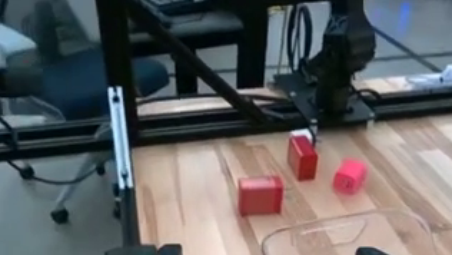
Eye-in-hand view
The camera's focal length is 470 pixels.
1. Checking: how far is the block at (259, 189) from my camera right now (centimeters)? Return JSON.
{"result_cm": 60.5}
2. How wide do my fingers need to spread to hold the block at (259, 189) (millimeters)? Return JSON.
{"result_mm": 56}
